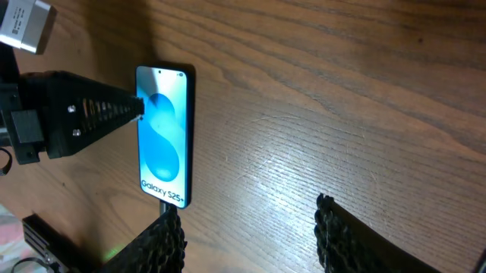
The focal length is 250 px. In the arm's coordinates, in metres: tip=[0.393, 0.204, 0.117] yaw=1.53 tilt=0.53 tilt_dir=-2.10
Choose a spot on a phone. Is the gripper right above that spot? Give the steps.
Phone: pixel (165, 80)
Where the gripper would land: (311, 152)
Error right in the image ≈ -0.146 m
Error up in the image ≈ 0.059 m
Image right, in the arm's axes = (cos(yaw), sin(yaw)) = (cos(1.53), sin(1.53)) = (0.041, 0.999)
Image up, in the arm's axes = (-sin(yaw), cos(yaw)) = (-0.999, 0.041)
Move = error right × image right + error up × image up = -0.146 × (0.041, 0.999) + 0.059 × (-0.999, 0.041) = (-0.065, -0.143) m
Goal = tip + move = (0.393, 0.204) + (-0.065, -0.143) = (0.328, 0.061) m
Length of the move = √((-0.065)² + (-0.143)²) = 0.157 m
Lined up (within 0.02 m)? 0.157 ≥ 0.02, so no
